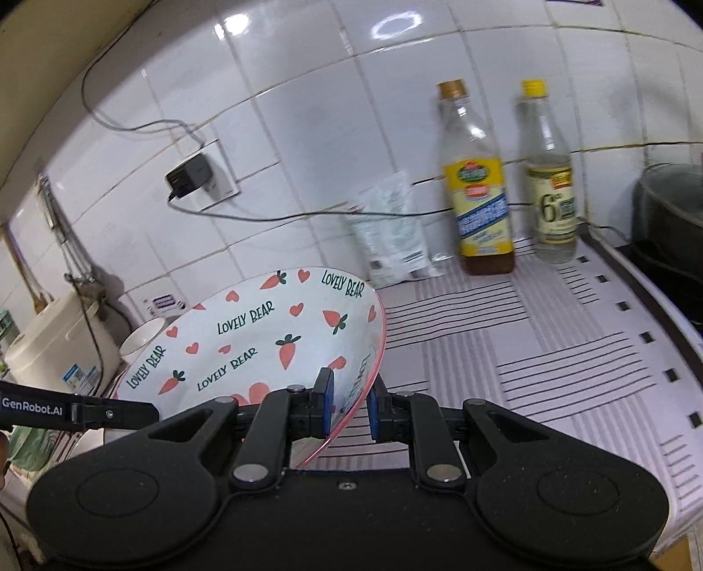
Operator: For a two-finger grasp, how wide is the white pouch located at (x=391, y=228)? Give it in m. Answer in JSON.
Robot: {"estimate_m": 0.088}
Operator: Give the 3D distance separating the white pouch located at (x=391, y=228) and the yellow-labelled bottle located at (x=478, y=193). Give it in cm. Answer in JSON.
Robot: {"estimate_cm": 12.6}
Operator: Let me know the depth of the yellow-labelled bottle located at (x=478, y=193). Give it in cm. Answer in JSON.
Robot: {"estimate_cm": 35.9}
